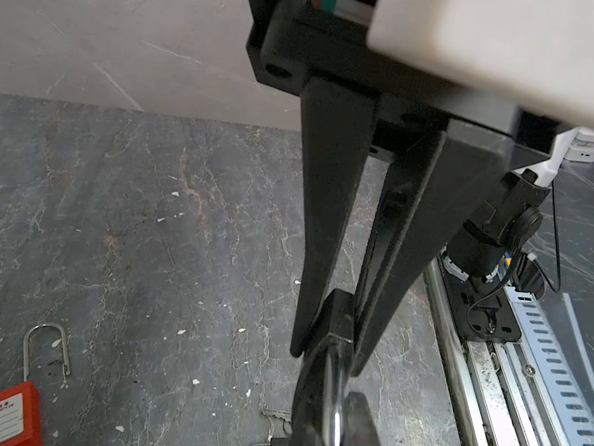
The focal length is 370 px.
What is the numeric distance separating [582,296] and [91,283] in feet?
1.865

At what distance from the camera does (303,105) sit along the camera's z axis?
3.85 inches

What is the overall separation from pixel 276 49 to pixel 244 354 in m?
0.314

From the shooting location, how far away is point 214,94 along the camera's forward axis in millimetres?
683

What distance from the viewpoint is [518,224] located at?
0.340 metres

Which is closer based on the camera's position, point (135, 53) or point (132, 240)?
point (132, 240)

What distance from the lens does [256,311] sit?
39.7 cm

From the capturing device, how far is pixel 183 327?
0.380m

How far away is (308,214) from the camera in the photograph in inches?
4.15

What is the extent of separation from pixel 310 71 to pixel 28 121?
652 millimetres

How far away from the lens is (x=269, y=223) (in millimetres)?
485

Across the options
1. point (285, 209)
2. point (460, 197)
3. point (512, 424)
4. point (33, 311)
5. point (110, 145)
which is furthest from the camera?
point (110, 145)

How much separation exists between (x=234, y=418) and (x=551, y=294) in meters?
0.392

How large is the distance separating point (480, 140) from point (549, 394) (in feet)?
1.225

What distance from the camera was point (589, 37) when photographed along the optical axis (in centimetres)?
3.7

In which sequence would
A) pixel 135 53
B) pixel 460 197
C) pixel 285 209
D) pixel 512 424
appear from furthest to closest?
pixel 135 53 → pixel 285 209 → pixel 512 424 → pixel 460 197

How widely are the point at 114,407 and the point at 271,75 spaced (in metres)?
0.317

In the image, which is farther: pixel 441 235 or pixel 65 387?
pixel 65 387

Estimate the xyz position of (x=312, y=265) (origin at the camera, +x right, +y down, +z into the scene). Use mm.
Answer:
(5, 11, 109)

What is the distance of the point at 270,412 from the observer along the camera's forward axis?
0.326 m

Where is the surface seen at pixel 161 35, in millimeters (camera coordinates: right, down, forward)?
(-216, -287, 624)

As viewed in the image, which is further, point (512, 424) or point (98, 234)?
point (98, 234)

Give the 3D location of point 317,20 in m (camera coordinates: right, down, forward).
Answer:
(0.006, -0.049, 0.094)
